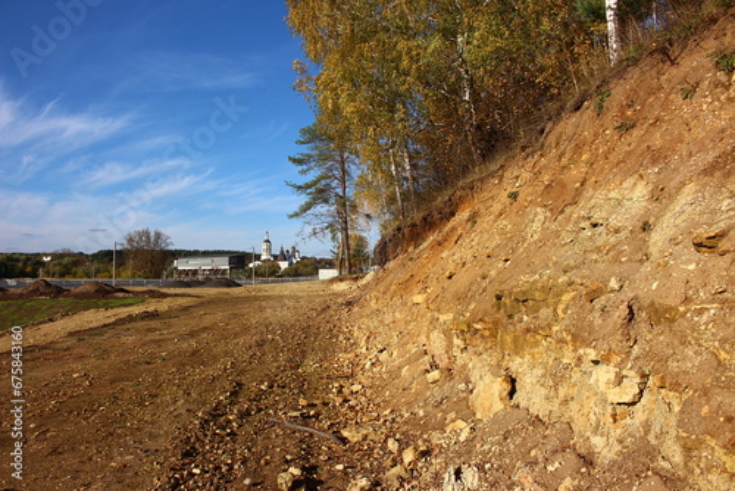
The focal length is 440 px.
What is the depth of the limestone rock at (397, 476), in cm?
382.0
